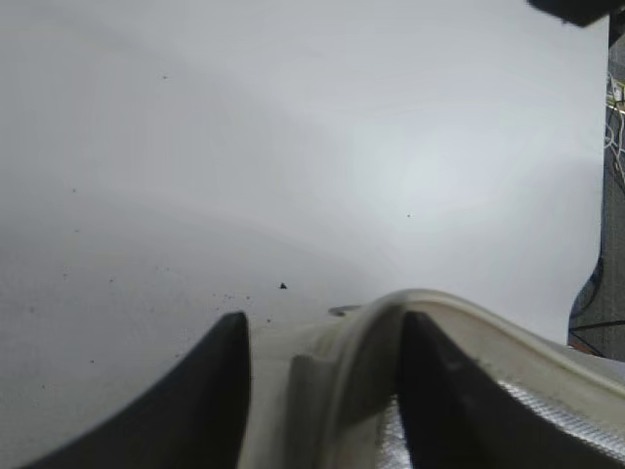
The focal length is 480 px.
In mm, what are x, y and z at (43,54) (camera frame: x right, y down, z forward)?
(-132, -81, 239)

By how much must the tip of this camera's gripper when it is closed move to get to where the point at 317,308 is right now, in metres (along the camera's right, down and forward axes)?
(0.000, 0.013, 0.139)

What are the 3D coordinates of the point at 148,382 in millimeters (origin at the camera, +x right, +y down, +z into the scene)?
(-75, 76, 223)

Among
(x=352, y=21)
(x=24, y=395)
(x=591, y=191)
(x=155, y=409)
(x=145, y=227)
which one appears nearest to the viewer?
(x=155, y=409)

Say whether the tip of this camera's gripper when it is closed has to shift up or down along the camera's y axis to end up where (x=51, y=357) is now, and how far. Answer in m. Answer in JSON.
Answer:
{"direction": "down", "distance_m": 0.025}

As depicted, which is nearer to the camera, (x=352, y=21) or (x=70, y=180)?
(x=70, y=180)

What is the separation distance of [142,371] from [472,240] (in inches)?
8.06

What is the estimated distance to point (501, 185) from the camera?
0.322 m

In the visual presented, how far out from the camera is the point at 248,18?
0.928ft

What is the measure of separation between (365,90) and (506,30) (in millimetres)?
134

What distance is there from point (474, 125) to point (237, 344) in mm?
271

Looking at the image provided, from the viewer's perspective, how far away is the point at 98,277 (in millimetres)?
225

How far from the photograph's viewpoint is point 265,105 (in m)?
0.274

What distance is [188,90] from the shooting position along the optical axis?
10.26 inches

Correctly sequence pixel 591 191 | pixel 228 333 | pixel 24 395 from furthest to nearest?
pixel 591 191 → pixel 24 395 → pixel 228 333

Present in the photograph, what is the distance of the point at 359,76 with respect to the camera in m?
0.301

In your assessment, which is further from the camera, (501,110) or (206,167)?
(501,110)

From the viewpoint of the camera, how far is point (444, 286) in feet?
0.952

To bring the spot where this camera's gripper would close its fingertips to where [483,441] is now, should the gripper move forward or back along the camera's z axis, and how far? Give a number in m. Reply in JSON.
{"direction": "back", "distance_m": 0.052}

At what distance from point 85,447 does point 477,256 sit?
0.892ft

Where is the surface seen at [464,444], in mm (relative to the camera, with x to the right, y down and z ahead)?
(22, 33, 71)

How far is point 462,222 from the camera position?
0.304 meters

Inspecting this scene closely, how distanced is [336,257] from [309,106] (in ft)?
0.296

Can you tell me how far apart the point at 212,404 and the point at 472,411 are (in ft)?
0.138

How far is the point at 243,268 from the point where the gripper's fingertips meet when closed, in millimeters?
136

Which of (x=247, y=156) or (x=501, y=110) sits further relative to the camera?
(x=501, y=110)

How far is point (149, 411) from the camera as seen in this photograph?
0.076 m
